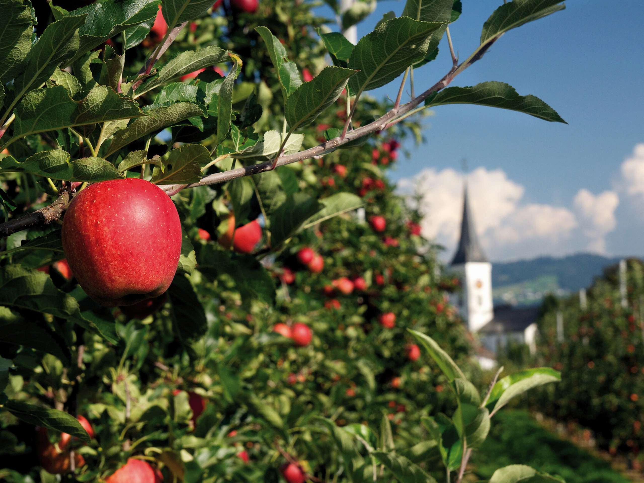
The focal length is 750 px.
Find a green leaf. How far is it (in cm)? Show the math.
Pixel: (494, 99)
Edges: (433, 92), (565, 122)
Apparent size = √((565 - 433)² + (122 - 92)²) = 135 px
Real size ≈ 8.4 cm
Distance from the camera = focal length × real size / apparent size = 750 × 8.4 / 135 = 46.7 cm
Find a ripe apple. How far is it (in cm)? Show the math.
Pixel: (122, 241)
Edges: (116, 180), (129, 304)
Apparent size = √((129 - 116)² + (304 - 180)²) = 125 px
Real size ≈ 7.7 cm
Distance from the camera = focal length × real size / apparent size = 750 × 7.7 / 125 = 46.2 cm
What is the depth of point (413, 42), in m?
0.46
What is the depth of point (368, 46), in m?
0.46
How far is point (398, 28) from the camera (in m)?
0.46
